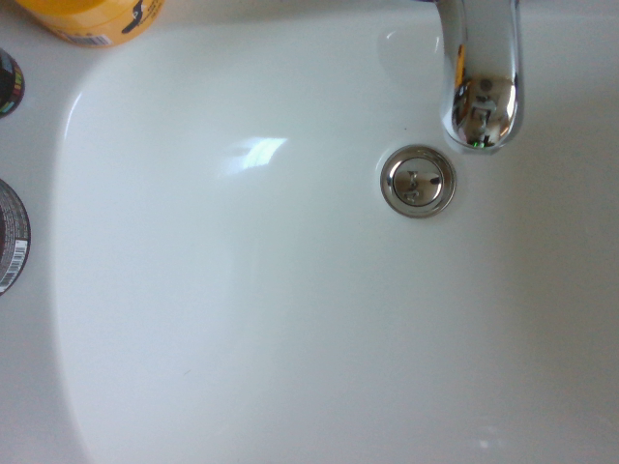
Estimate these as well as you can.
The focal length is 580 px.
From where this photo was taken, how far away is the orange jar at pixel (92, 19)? about 0.314 metres
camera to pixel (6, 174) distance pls about 0.339 metres
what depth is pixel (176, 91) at about 0.347 metres
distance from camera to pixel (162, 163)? about 0.355 metres
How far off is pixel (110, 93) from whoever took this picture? about 0.338 metres
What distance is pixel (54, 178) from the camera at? about 0.347 metres
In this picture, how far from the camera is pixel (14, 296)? about 0.334 metres
